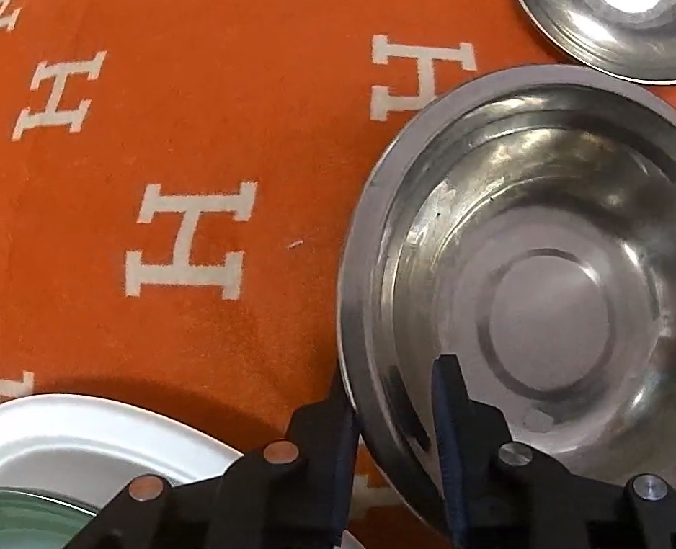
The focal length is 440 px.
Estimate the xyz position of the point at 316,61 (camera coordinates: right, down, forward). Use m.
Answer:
(-0.011, -0.089, 0.171)

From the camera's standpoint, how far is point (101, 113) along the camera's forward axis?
166mm

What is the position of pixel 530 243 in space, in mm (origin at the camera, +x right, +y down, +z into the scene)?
(69, -11, 149)

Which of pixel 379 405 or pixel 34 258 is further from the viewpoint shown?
pixel 34 258

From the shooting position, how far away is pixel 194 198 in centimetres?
15.9

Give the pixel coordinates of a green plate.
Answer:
(32, 527)

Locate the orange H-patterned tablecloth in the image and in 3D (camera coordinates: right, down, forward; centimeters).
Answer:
(119, 145), at (-9.2, -5.2, 16.3)

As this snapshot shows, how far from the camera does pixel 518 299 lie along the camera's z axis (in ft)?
0.486

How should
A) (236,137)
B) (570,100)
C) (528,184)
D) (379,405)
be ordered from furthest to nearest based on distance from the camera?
(236,137) > (528,184) > (570,100) > (379,405)

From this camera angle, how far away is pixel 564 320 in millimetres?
146

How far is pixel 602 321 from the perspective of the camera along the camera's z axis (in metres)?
0.144

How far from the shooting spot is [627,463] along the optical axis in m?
0.114

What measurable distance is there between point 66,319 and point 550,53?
0.792ft

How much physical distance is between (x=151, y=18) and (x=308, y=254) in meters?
0.144

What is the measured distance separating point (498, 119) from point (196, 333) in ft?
0.404

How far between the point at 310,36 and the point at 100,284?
13.4cm

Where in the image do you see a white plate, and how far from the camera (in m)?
[55, 440], 0.124 m

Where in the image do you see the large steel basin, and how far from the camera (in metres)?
[559,274], 0.148 metres

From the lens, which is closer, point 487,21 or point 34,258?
point 34,258

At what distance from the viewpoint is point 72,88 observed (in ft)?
0.554

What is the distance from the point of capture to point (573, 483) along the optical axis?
6.3 cm
